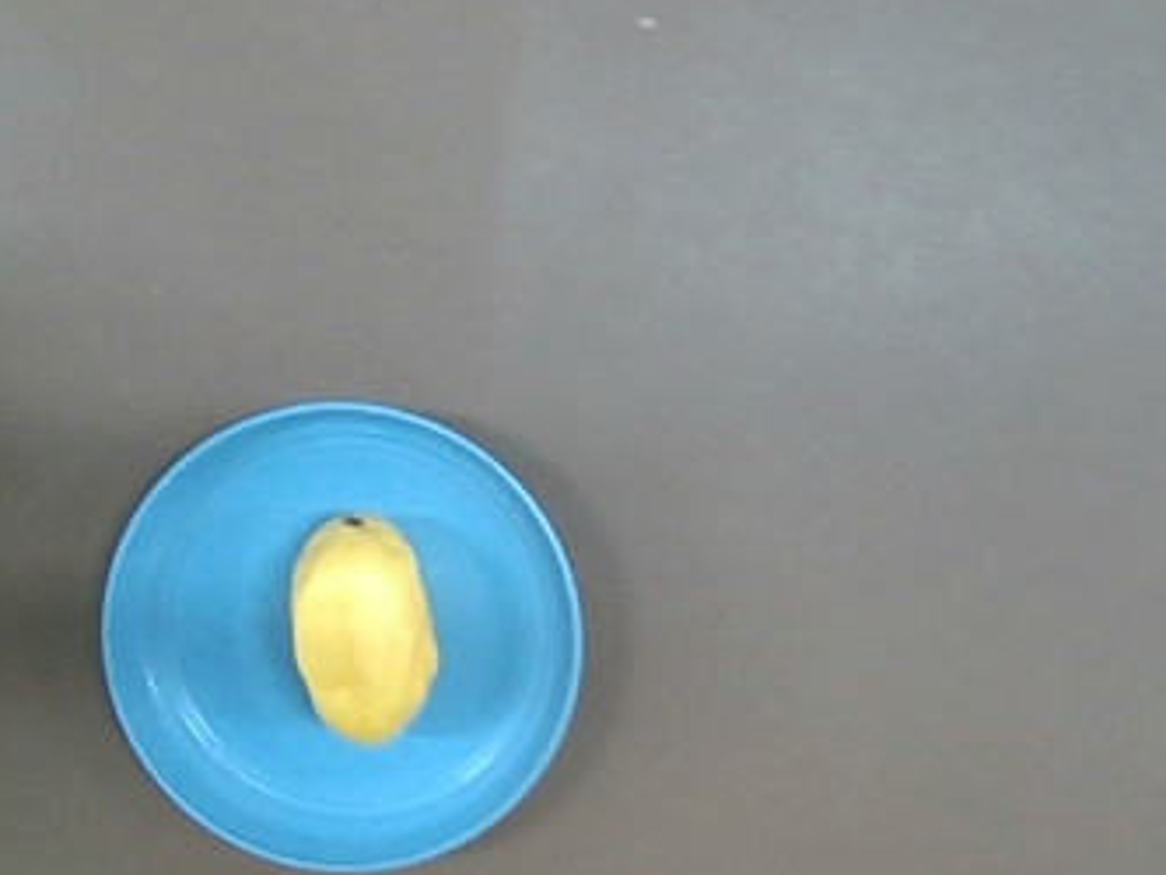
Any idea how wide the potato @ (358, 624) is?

5.5 centimetres

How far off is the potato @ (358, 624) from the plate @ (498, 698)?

8.6 centimetres

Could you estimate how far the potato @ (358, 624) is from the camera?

51.6 centimetres

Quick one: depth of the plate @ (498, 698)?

57.6 centimetres

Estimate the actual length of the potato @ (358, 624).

9.1 centimetres

